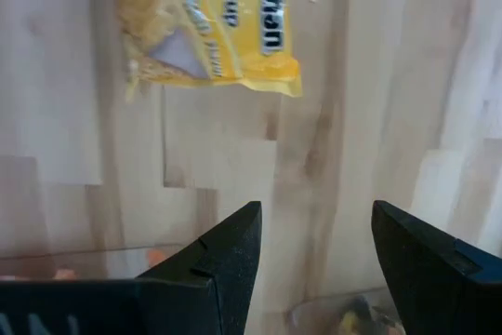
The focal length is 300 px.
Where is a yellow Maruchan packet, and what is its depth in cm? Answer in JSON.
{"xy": [201, 42], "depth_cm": 18.2}
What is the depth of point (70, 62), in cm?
20.2
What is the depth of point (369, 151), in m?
0.258
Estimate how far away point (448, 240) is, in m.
0.074
